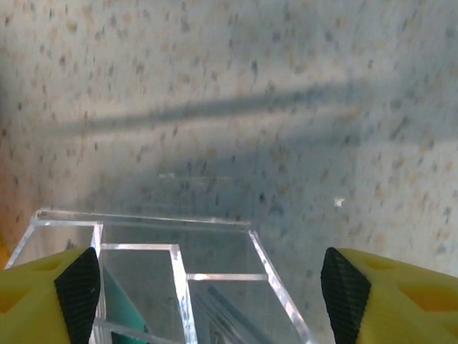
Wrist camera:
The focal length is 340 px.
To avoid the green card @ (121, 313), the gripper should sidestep right.
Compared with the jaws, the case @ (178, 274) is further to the left in the image.
